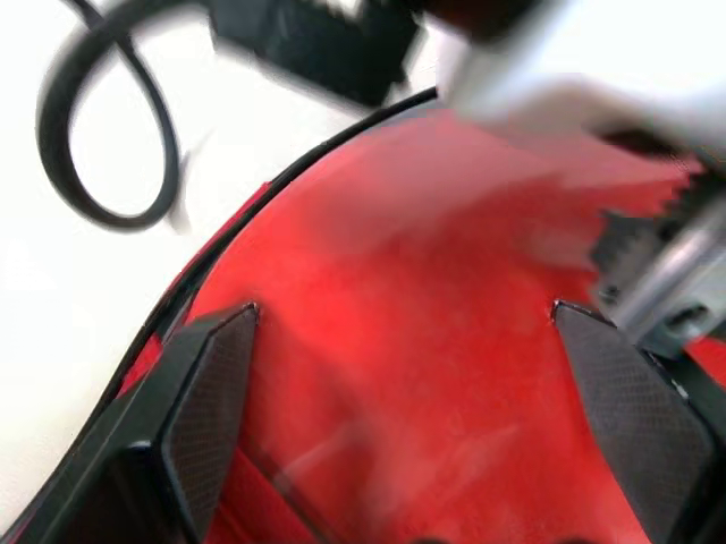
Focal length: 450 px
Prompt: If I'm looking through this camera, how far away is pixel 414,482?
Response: Pixel 414,482 sits about 9.2 centimetres away.

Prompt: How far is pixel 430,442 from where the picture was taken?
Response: Looks like 9.5 centimetres.

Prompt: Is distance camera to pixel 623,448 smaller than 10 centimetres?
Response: yes

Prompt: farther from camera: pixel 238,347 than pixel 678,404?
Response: yes

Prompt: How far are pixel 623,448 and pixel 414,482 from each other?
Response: I'd say 4.0 centimetres.

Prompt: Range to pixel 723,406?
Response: About 6.2 centimetres from the camera.

